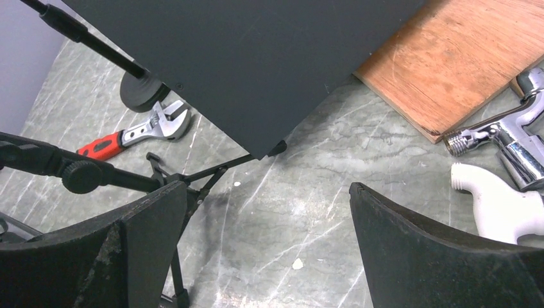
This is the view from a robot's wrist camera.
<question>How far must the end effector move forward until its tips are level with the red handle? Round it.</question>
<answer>0.19 meters</answer>
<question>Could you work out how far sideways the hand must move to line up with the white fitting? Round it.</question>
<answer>right 0.16 meters</answer>
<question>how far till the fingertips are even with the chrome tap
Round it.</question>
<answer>0.06 meters</answer>
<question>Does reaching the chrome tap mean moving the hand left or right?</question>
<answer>right</answer>
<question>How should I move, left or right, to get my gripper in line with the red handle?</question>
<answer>left</answer>
